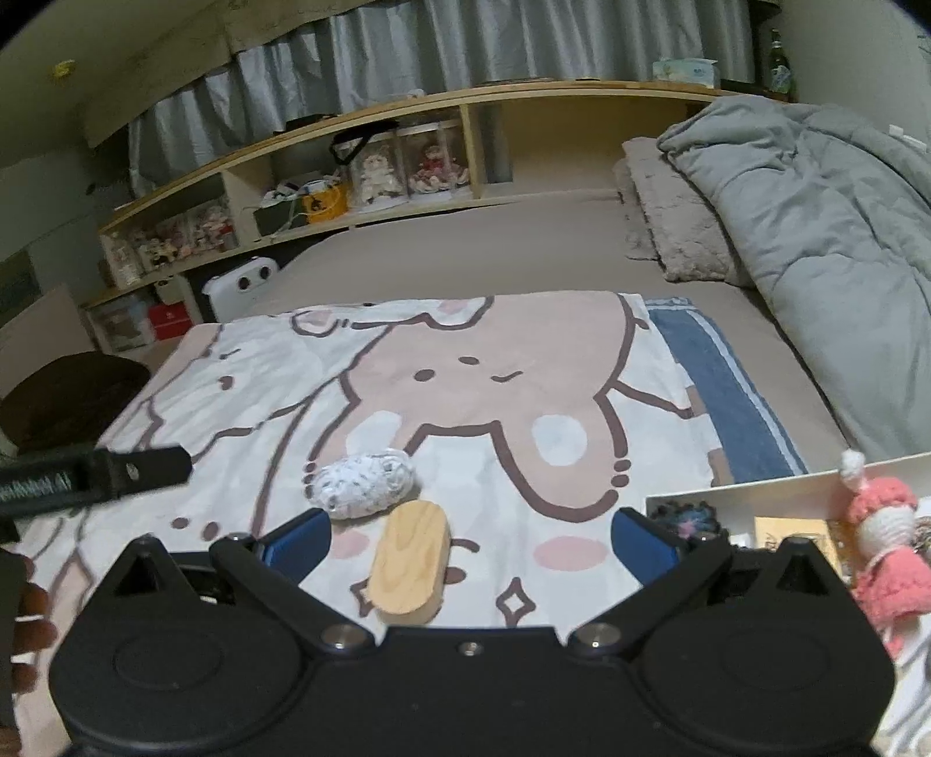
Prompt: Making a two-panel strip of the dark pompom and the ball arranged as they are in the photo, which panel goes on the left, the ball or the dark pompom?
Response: the ball

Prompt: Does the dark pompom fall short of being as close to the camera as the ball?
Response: no

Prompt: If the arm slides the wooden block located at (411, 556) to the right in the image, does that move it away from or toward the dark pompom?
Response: toward

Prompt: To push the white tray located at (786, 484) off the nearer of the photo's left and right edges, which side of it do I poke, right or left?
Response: left

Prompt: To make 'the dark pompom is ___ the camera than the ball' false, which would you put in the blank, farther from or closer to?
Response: farther from

